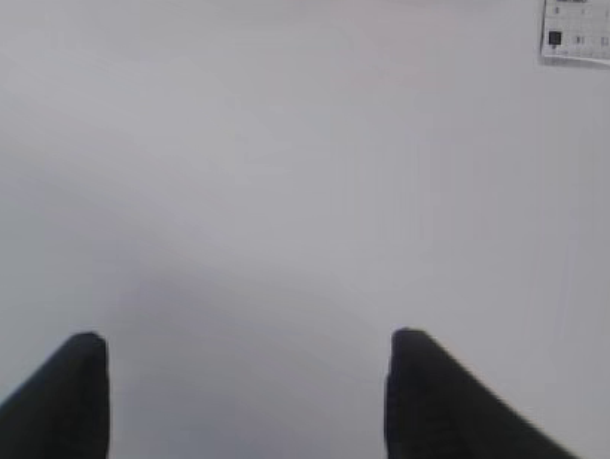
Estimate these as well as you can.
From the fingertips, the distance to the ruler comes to 22.8 centimetres.
